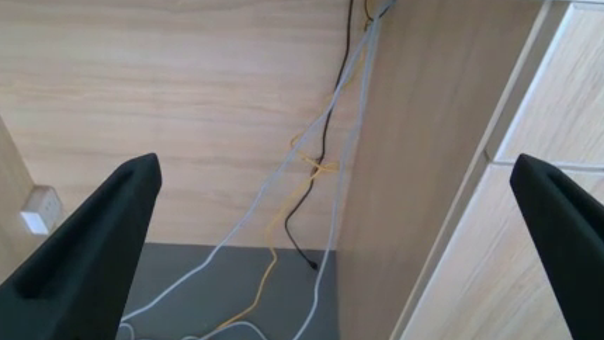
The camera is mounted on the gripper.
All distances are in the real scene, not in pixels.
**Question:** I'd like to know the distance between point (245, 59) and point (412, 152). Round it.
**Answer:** approximately 42 centimeters

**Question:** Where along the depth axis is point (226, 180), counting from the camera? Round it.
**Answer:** approximately 108 centimeters

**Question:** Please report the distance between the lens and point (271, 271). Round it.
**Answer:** approximately 119 centimeters

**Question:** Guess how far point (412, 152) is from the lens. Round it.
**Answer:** approximately 57 centimeters

